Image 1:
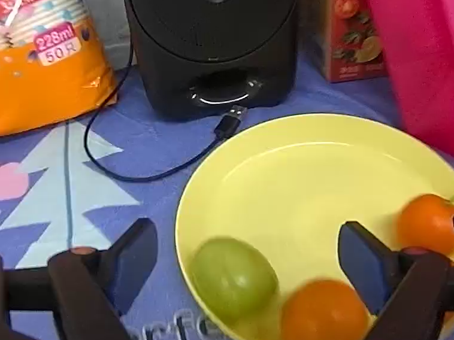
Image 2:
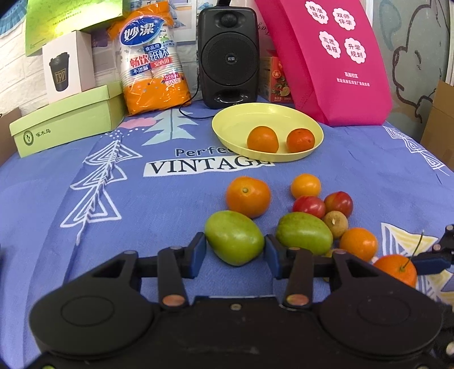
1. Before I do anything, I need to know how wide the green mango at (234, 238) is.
about 35mm
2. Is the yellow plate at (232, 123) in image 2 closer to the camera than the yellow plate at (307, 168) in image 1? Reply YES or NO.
NO
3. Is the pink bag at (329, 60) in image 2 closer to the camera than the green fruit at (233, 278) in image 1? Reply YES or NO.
NO
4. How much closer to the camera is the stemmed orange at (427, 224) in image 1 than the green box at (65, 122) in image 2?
82mm
